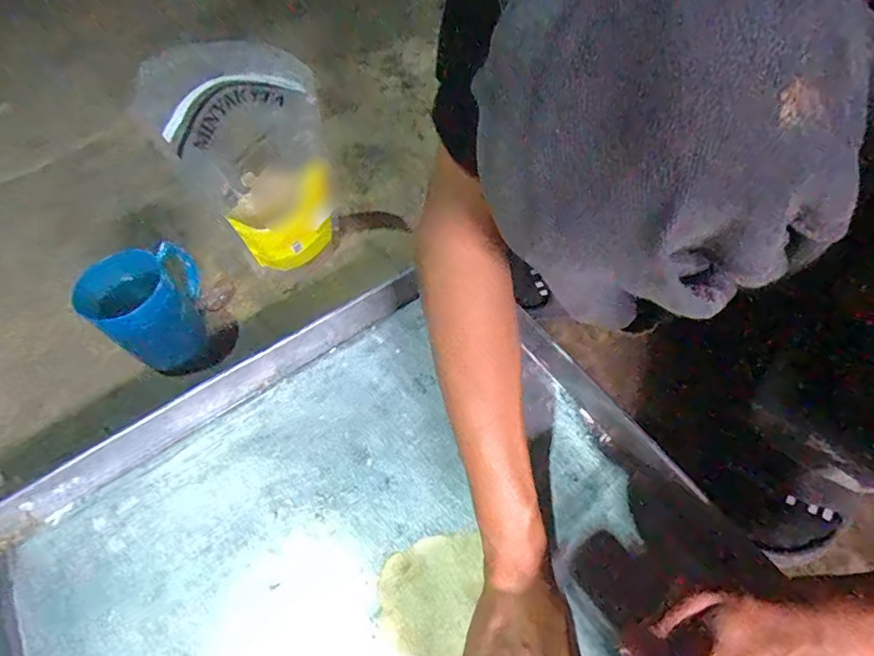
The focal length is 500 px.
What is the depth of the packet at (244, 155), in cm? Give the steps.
Edge pixels: (161, 52), (325, 248)
Actual size ~ 26.3 cm
Apparent size = sqrt((325 - 161)**2 + (248 - 52)**2) = 256 px
Depth = focal length * actual size / apparent size = 500 * 26.3 / 256 = 51.4 cm
